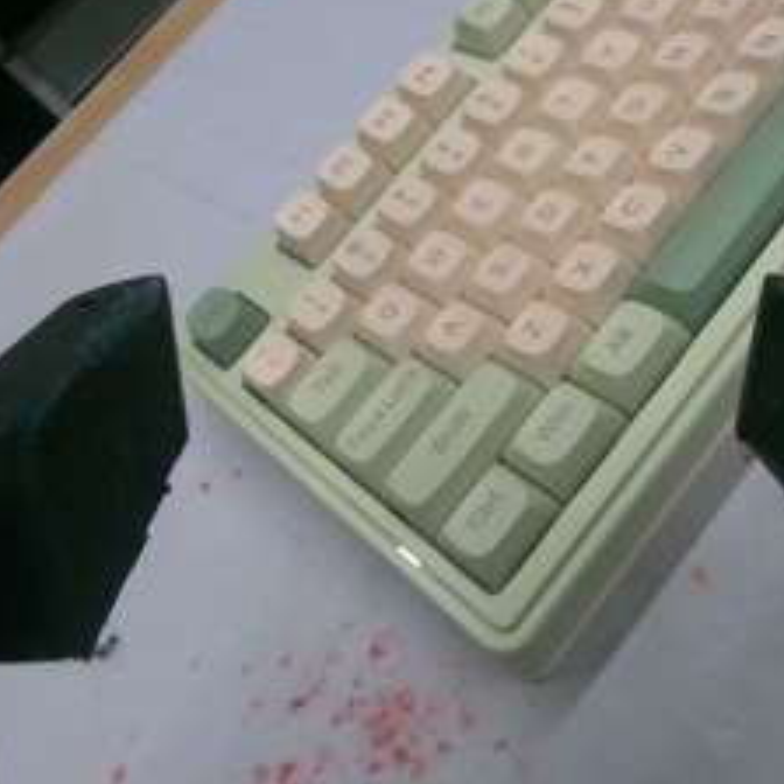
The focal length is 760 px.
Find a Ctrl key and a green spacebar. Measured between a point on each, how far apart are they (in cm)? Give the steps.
Ctrl key: at (502, 519), depth ~ 15.5 cm
Green spacebar: at (698, 264), depth ~ 16.5 cm
Difference across the image ~ 7.0 cm
Depth difference = 16.5 - 15.5 = 1.0 cm
Total distance = sqrt(difference across the image**2 + depth difference**2) = sqrt(7.0**2 + 1.0**2) = 7.1 cm
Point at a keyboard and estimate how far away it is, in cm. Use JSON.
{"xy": [663, 124], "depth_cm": 19.1}
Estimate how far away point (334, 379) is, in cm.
19.0
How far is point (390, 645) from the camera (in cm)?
18.2
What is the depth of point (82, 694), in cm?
21.4
